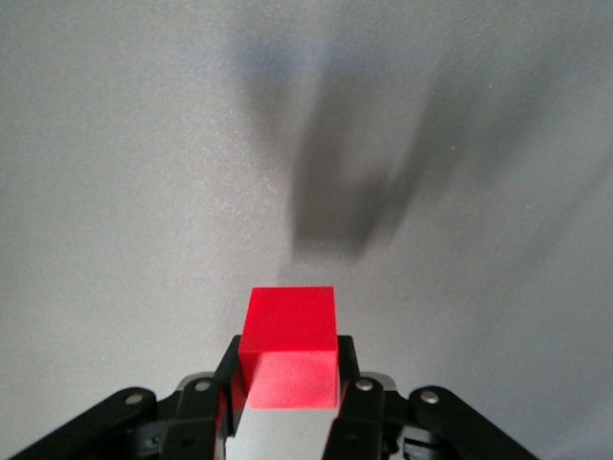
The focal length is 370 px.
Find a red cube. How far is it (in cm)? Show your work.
Location: (288, 350)
Edges: (287, 288), (289, 409)
Span in pixels = √((289 - 287)² + (409 - 288)²) = 121 px
Actual span ≈ 4.5 cm
Distance = focal length · actual span / span in pixels = 370 · 4.5 / 121 = 13.8 cm
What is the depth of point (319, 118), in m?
0.155
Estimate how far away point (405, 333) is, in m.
0.221
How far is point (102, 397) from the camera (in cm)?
25.9
